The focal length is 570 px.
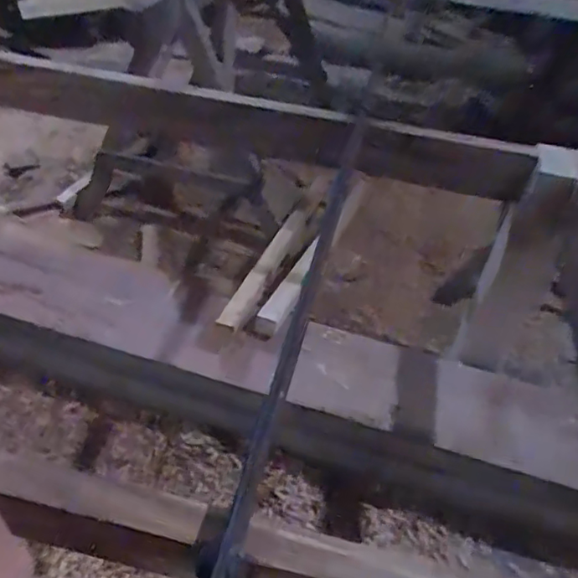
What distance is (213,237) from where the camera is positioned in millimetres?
1944

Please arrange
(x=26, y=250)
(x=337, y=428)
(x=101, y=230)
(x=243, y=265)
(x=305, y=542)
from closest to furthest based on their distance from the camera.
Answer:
1. (x=305, y=542)
2. (x=337, y=428)
3. (x=26, y=250)
4. (x=243, y=265)
5. (x=101, y=230)

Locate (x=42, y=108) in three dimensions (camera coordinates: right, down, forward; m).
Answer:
(-0.538, -0.394, 1.238)

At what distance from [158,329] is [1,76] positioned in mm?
643

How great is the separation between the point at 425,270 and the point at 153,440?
105.3 centimetres

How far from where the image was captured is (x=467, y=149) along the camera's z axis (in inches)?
43.63

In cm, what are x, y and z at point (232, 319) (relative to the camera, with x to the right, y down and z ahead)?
(-12.1, 6.6, 121.9)

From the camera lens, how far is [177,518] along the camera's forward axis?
19.28 inches

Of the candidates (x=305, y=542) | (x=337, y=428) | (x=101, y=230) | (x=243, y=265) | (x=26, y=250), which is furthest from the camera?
(x=101, y=230)

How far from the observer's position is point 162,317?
4.400ft

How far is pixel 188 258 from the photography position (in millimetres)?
1905

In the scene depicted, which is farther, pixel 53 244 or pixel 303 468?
pixel 53 244

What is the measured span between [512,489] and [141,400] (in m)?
0.85

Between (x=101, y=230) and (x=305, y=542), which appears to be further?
(x=101, y=230)

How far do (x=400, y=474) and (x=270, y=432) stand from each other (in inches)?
11.90

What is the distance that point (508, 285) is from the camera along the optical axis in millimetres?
1426

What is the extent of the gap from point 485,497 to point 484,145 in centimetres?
73.9

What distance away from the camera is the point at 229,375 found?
1228 millimetres

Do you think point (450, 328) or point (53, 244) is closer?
point (53, 244)

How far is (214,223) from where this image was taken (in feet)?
6.42

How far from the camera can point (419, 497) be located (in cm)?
128.3

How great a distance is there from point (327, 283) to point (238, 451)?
2.530 ft

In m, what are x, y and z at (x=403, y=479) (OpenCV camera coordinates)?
(0.254, 0.424, 1.264)
